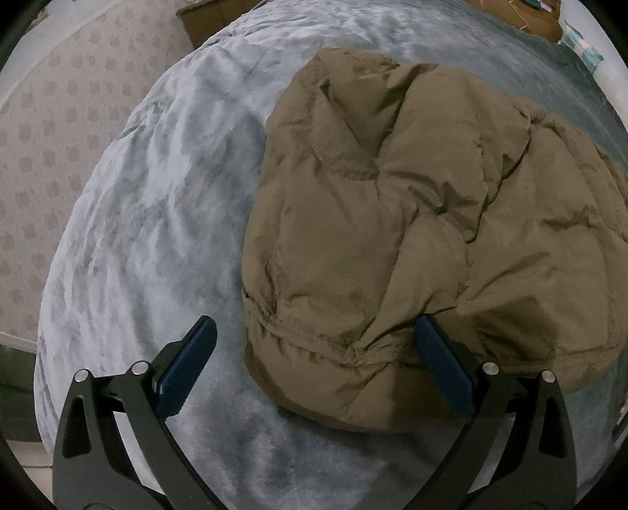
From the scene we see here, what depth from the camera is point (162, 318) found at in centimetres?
17.3

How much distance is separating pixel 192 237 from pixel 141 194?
0.371ft

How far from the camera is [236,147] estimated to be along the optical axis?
0.752 feet

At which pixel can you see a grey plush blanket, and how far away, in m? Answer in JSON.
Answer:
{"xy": [156, 219], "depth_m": 0.212}

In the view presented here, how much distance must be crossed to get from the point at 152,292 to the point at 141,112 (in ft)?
1.240

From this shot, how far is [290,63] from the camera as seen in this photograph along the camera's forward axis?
0.281 metres

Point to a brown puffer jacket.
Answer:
(392,219)

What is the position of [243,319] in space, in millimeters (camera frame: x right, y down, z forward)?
(-50, 49, 170)

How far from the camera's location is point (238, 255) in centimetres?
18.9

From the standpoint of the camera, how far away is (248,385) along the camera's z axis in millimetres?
152

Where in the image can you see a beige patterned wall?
[51, 130]

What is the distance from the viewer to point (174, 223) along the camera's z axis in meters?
0.206

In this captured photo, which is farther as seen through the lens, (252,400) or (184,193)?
(184,193)

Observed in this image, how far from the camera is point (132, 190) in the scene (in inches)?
9.22

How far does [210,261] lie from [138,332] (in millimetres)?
99

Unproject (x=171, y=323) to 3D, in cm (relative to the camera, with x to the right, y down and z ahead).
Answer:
(-11.6, 5.7, 17.1)

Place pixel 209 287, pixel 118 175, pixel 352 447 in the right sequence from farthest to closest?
pixel 118 175 → pixel 209 287 → pixel 352 447

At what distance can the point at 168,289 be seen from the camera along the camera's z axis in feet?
0.599

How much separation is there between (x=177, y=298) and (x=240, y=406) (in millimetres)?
101

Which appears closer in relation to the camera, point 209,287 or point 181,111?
point 209,287
